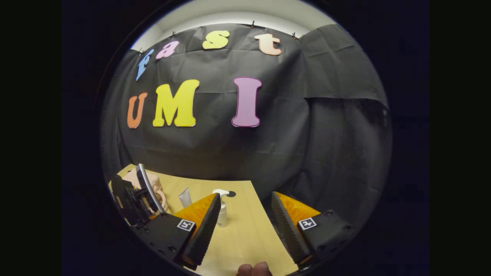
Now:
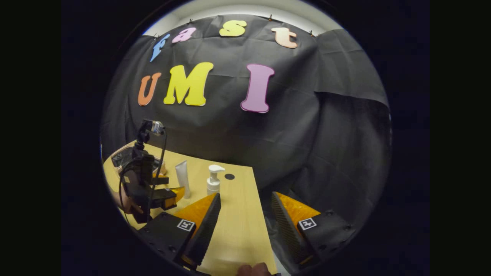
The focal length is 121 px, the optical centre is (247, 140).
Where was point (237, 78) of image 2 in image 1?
[224, 93]
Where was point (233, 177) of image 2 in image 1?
[234, 194]
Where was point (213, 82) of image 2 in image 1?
[200, 100]
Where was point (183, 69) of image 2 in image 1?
[169, 88]
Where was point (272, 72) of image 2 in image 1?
[259, 83]
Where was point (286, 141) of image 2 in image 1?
[280, 151]
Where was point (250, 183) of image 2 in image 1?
[252, 196]
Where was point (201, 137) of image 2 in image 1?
[196, 157]
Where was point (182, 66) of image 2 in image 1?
[167, 85]
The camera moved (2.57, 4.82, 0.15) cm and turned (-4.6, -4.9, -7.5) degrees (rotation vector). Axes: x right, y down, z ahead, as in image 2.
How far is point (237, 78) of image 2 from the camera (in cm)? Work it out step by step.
In image 1: (224, 93)
Lens distortion: too large to triangulate
Estimated depth ≈ 63.0 cm
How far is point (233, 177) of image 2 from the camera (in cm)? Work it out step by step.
In image 1: (234, 194)
Lens distortion: too large to triangulate
Estimated depth ≈ 66.6 cm
